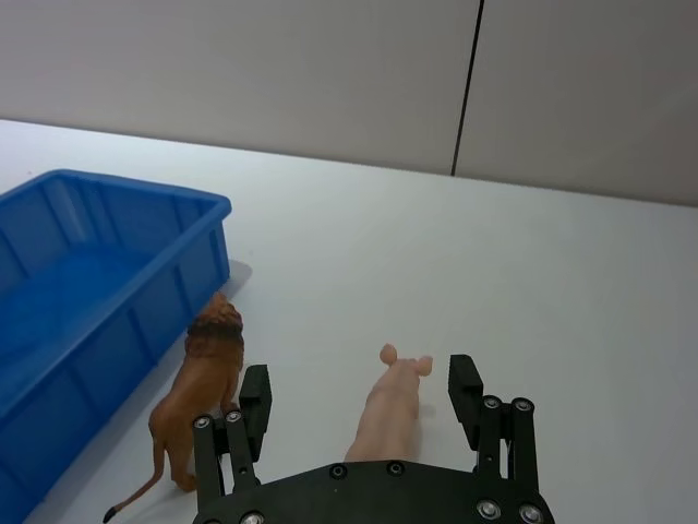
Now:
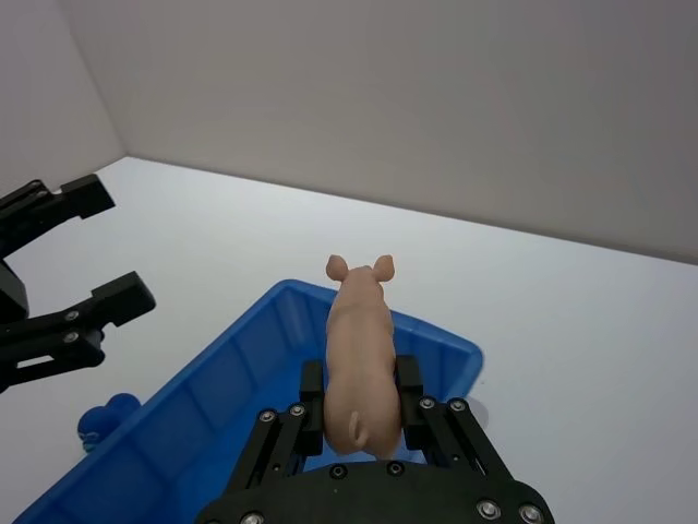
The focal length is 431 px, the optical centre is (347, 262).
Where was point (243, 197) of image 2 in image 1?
[32, 141]
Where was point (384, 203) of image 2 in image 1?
[184, 143]
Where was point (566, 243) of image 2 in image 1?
[336, 163]
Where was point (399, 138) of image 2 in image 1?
[189, 74]
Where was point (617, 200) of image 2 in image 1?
[366, 121]
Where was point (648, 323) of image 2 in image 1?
[385, 206]
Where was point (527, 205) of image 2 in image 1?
[303, 133]
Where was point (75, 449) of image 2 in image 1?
out of view
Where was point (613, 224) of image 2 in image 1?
[367, 143]
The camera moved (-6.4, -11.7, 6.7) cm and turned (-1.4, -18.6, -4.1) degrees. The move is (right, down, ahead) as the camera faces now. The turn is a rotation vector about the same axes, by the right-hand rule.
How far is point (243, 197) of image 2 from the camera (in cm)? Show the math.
Match in image 1: (32, 141)
Lens distortion: small
Corrected for the turn = (32, 141) rotated by (1.4, 18.6, 4.1) degrees = (217, 134)
Shift in y = 134 - 197 = -63 px
Pixels from centre = 134 - 262 = -128 px
Depth = (focal length * move down - pixels from centre * move ahead) / shift = (431 * (-11.7) - (-128) * 6.7) / (-63) = (-5042.7 - (-857.6)) / (-63) = -4185.1 / (-63) = 66.4 cm
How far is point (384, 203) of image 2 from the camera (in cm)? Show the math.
Match in image 1: (184, 143)
Lens distortion: small
Corrected for the turn = (184, 143) rotated by (1.4, 18.6, 4.1) degrees = (339, 133)
Shift in y = 133 - 203 = -70 px
Pixels from centre = 133 - 262 = -129 px
Depth = (focal length * move down - pixels from centre * move ahead) / shift = (431 * (-11.7) - (-129) * 6.7) / (-70) = (-5042.7 - (-864.3)) / (-70) = -4178.4 / (-70) = 59.7 cm
